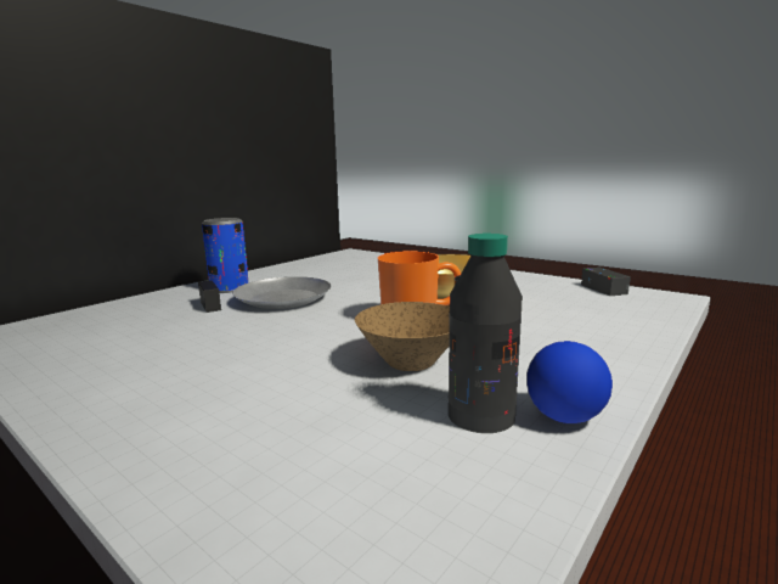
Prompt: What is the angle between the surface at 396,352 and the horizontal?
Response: About 55°

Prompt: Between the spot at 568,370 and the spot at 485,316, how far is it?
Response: About 78 millimeters

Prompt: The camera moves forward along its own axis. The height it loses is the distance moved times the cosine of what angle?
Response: About 74°

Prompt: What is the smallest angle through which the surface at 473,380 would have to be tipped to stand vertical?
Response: About 0°

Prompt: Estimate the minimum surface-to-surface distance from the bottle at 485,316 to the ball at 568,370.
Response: About 8 millimeters

